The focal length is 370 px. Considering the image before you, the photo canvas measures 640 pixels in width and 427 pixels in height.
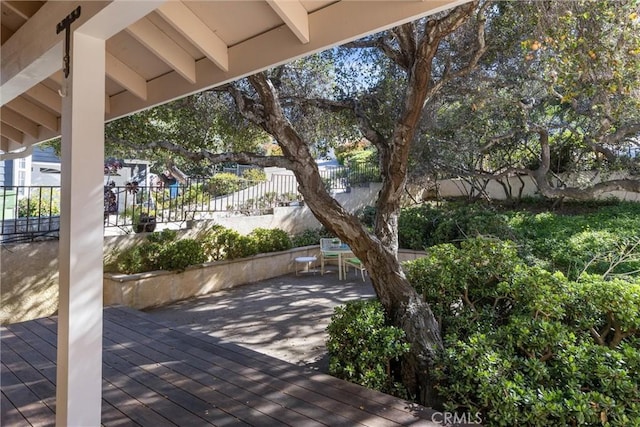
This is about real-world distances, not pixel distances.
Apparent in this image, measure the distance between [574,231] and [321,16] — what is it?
26.7ft

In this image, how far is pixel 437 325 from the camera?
373 cm

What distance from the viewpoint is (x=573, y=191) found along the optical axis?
6.88 m

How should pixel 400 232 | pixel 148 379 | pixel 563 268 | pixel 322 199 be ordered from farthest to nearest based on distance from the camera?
pixel 400 232
pixel 563 268
pixel 322 199
pixel 148 379

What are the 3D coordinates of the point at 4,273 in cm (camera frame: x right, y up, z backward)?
(-410, -78, -486)

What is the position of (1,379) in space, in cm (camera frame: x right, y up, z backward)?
(-253, -132, -296)

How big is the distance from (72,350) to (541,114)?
33.9ft

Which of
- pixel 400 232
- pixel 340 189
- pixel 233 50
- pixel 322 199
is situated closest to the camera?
pixel 233 50

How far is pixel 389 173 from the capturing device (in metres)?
4.70

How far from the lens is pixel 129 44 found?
274 centimetres

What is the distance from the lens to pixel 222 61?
254 centimetres

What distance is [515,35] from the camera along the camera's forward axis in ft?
17.7

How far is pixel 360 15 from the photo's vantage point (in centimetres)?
201

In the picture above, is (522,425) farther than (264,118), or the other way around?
(264,118)

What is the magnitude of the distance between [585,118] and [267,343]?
27.8ft

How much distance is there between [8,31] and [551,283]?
4725 millimetres

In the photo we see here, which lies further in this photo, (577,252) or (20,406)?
(577,252)

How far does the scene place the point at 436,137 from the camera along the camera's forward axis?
9031 millimetres

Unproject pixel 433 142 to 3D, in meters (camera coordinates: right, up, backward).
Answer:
(2.79, 1.75, -9.20)

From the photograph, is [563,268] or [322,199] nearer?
[322,199]

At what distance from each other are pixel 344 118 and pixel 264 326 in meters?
3.86

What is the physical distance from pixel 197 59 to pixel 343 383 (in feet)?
9.16

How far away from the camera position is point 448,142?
29.6ft
